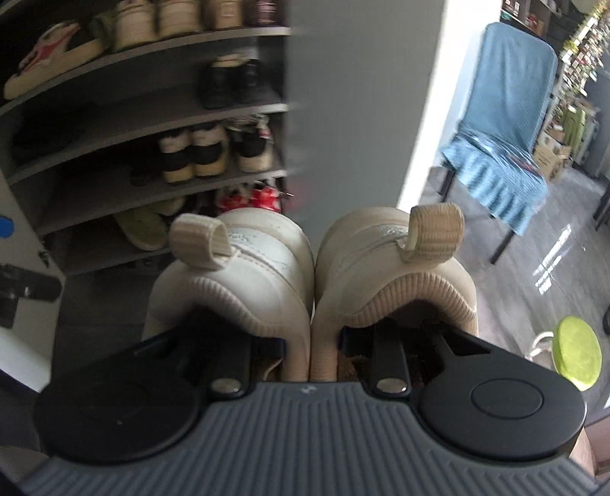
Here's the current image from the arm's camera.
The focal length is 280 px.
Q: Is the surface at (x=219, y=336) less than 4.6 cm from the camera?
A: no
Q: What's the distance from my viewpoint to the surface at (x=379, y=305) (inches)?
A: 3.0 in
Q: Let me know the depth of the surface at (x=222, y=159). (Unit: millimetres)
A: 583 mm
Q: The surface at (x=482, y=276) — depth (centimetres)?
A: 97.5 cm
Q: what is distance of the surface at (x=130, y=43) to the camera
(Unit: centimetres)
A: 32.9 cm
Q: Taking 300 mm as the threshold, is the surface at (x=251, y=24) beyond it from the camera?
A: yes
